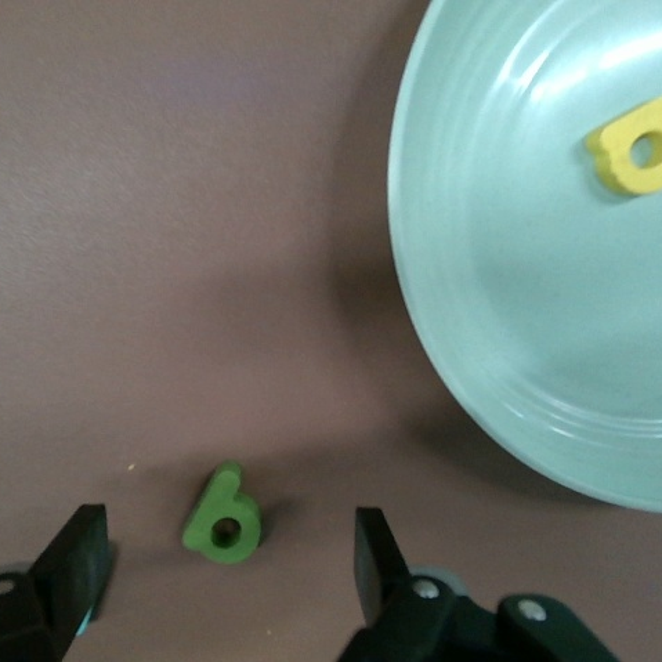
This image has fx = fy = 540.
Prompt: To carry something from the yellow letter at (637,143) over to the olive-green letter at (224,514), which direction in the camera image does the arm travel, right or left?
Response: left

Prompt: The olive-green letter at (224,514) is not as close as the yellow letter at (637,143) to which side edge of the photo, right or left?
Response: right

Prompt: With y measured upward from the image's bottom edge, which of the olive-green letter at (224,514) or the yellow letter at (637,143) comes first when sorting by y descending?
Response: the yellow letter

